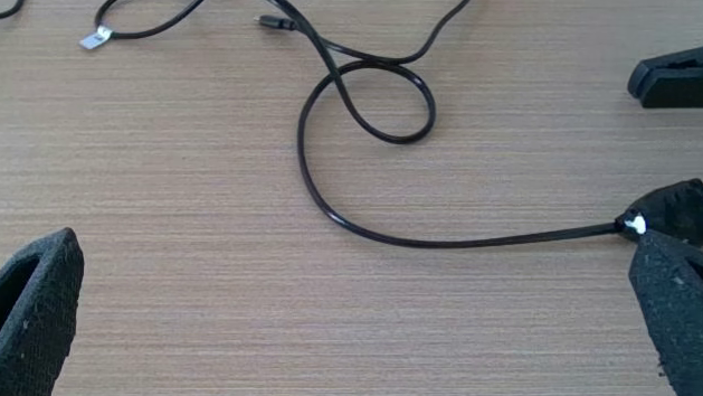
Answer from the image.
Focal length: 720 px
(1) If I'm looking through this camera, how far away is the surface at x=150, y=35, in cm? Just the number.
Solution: 42.9
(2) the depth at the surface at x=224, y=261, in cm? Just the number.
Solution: 33.4
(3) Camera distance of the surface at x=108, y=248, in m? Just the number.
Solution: 0.333
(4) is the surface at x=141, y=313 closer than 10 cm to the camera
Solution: No.
